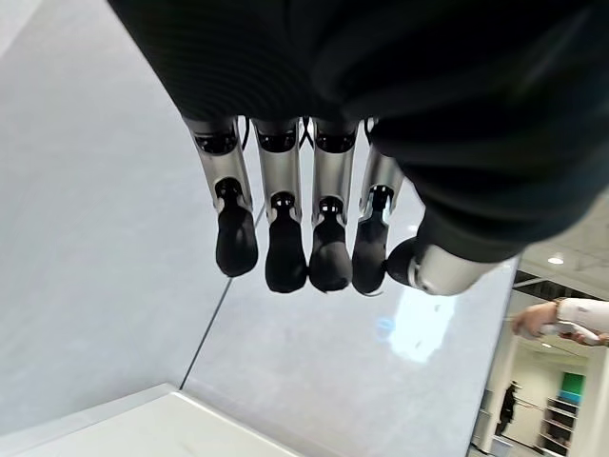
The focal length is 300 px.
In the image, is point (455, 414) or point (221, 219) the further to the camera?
point (455, 414)

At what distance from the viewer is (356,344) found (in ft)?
2.153

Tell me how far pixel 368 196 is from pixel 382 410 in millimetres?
639

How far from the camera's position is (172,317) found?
0.676m

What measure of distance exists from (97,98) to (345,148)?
90.3cm

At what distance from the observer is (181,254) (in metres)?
0.696

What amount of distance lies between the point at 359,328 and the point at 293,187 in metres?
0.570

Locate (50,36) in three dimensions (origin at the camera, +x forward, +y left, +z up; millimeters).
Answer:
(777, 688, 553)

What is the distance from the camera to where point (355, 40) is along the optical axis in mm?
50

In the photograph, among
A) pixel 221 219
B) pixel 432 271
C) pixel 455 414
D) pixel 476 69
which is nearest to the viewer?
pixel 476 69

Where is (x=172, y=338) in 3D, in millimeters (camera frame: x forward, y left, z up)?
(669, 310, -208)

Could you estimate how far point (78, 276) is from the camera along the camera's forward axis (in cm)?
69.7

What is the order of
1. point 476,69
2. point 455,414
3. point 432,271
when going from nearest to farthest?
point 476,69 → point 432,271 → point 455,414

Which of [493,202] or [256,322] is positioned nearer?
[493,202]

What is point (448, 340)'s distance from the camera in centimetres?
65.2

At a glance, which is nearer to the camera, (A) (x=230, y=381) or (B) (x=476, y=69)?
(B) (x=476, y=69)

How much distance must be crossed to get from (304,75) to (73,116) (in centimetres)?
95.9

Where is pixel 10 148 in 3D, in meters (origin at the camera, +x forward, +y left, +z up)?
(0.758, 0.770, 0.250)

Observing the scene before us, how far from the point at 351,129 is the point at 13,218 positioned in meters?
0.957

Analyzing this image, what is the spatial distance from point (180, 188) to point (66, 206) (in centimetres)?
28.4

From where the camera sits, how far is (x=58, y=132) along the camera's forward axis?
2.480 ft

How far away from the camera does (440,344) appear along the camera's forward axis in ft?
2.138

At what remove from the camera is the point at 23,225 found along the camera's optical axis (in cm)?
71.9
